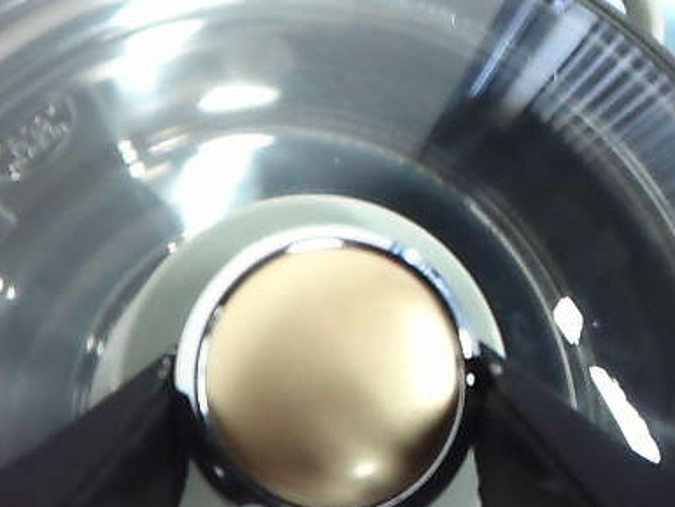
Which of point (593, 427) and point (81, 278) is at the front, depth-wise? That's point (593, 427).
distance from camera to the lid located at (71, 230) in cm? 19.5 cm, roughly.
What's the distance between point (207, 502) and point (81, 278) in cm? Estimated: 8.6 cm.
how about point (251, 381), is it farther than 6 cm from the camera
Reply YES or NO. YES.
Give me the depth of point (74, 292). Give it in cm. I'd say 19.7 cm.
Using depth, how far is the lid located at (71, 230) from point (125, 272) in cm? Somewhere around 1.7 cm.
How far from point (41, 271) is point (251, 381) in cm? roughly 10.7 cm
